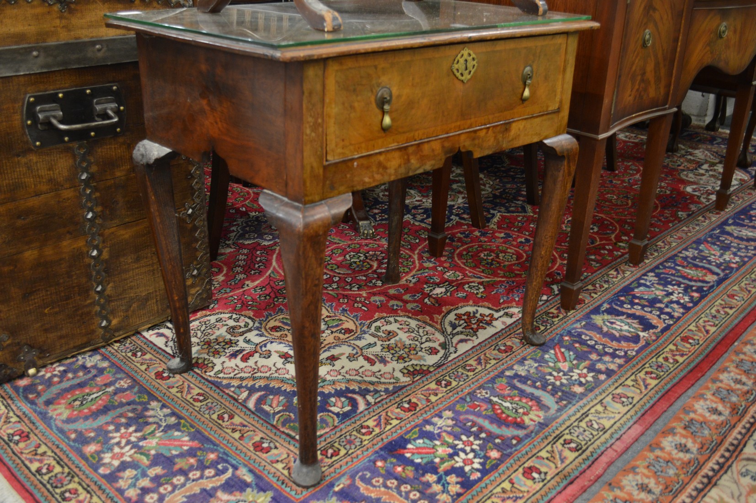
Looking at this photo, what's the depth of the walnut veneer drawer front at <435, 91>, in metres? Answer in a sentence. -> Its depth is about 1.71 meters.
How far into the scene is point <44, 248>, counting from the camera, in metres? Tell me briefly. -> Depth: 1.99 meters.
I'd like the distance from the camera to point <318, 201>. Measure in metres. Tell me briefly. -> Close to 1.59 meters.
What's the camera depth reading for point <189, 402>, in metres? Tell me briefly. -> Depth: 1.97 meters.
How much distance separates the camera from point <533, 384>, in metres? Tell me briefly. -> Around 2.06 meters.
What's the 3D distance the walnut veneer drawer front at <435, 91> to point <318, 201>, in metres? Tell me briefly. -> Somewhere around 0.30 meters.
